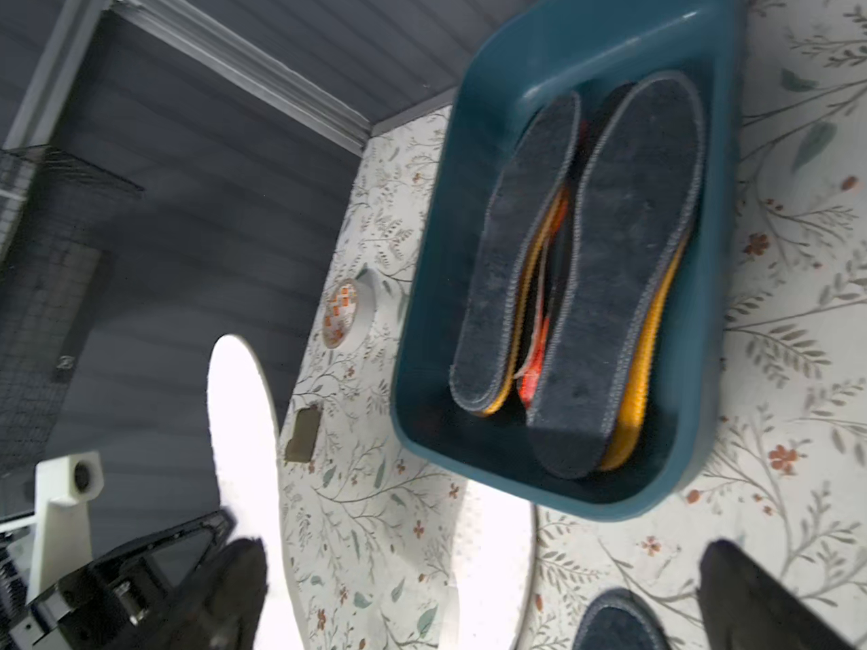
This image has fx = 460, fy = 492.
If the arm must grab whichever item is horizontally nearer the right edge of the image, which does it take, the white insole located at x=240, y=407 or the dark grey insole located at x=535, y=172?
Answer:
The dark grey insole
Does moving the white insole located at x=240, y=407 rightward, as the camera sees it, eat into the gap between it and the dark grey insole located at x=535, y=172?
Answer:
Yes
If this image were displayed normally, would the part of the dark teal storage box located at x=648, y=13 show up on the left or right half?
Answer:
Right
